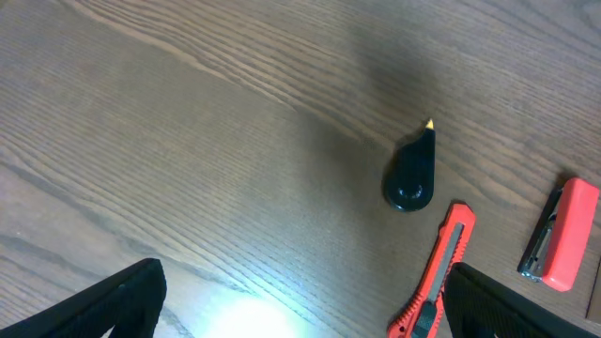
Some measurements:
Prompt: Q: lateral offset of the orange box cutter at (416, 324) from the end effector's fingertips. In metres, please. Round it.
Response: About 0.10 m to the right, I think.

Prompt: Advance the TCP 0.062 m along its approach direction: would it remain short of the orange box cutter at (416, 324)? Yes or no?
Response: Yes

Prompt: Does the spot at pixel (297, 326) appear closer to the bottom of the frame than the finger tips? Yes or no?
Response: Yes.

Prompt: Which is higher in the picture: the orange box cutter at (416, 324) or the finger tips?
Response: The finger tips are higher in the picture.

